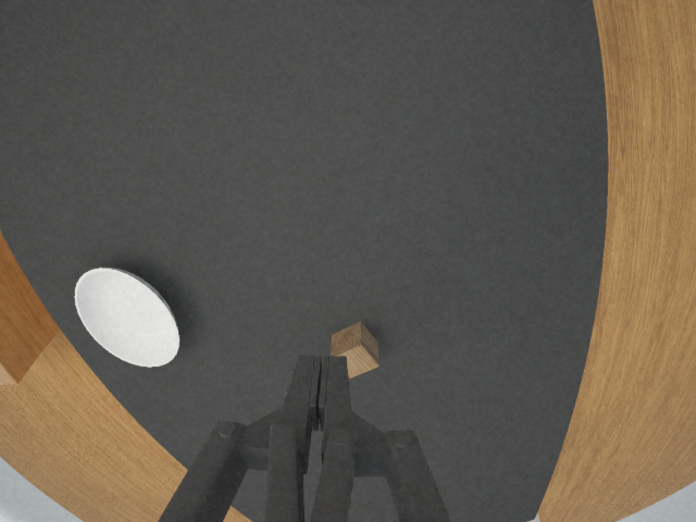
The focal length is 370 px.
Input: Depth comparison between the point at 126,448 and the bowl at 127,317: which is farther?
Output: the point at 126,448
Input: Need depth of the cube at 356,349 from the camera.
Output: 29.3 centimetres
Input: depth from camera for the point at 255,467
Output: 8.9 centimetres
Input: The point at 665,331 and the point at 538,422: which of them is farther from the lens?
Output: the point at 665,331
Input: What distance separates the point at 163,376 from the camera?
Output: 36.8 centimetres
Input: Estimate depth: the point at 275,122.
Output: 23.2 centimetres
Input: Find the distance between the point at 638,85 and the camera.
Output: 69.3 centimetres
